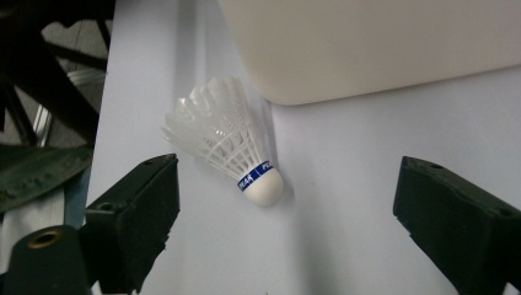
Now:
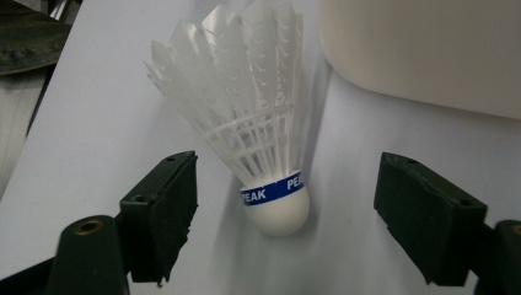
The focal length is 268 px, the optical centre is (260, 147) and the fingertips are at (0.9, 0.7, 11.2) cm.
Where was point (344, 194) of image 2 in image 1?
[304, 168]
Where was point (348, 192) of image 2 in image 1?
[305, 166]
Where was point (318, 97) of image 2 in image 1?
[268, 121]
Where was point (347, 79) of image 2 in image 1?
[281, 103]
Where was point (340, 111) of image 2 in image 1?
[284, 123]
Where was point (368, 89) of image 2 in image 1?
[298, 104]
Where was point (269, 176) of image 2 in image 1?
[251, 166]
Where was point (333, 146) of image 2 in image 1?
[287, 144]
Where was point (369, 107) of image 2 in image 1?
[300, 115]
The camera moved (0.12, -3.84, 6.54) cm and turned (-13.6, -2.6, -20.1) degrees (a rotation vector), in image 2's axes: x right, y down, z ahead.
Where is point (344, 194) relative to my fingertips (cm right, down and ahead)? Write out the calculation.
In image 1: (304, 168)
Lens distortion: small
Without the rotation = (304, 168) rotated by (13.6, 2.6, 20.1) degrees = (318, 121)
Parallax in y = 121 - 194 = -73 px
Pixels from centre = 121 - 147 = -26 px
Depth = (focal length × move down - pixels from centre × move ahead) / parallax = (268 × (-3.84) - (-26) × 6.54) / (-73) = (-1029.12 - (-170.04)) / (-73) = -859.08 / (-73) = 11.8 cm
Right of the camera = (x - centre x) × depth / focal length = (344 - 260) × 11.8 / 268 = 3.7 cm
Down from the camera = (y - centre y) × depth / focal length = (194 - 147) × 11.8 / 268 = 2.1 cm
From the fingertips = (right, down, depth) - fingertips = (3.7, 2.1, 11.8) - (0.9, 0.7, 11.2) = (2.8, 1.4, 0.6) cm
Between the fingers? maybe
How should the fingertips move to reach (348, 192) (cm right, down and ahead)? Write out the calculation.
In image 1: (305, 166)
Lens distortion: small
Without the rotation = (305, 166) rotated by (13.6, 2.6, 20.1) degrees = (319, 120)
Parallax in y = 120 - 192 = -72 px
Pixels from centre = 120 - 147 = -27 px
Depth = (focal length × move down - pixels from centre × move ahead) / parallax = (268 × (-3.84) - (-27) × 6.54) / (-72) = (-1029.12 - (-176.58)) / (-72) = -852.54 / (-72) = 11.8 cm
Right of the camera = (x - centre x) × depth / focal length = (348 - 260) × 11.8 / 268 = 3.9 cm
Down from the camera = (y - centre y) × depth / focal length = (192 - 147) × 11.8 / 268 = 2.0 cm
From the fingertips = (right, down, depth) - fingertips = (3.9, 2.0, 11.8) - (0.9, 0.7, 11.2) = (3.0, 1.3, 0.6) cm
Between the fingers? maybe
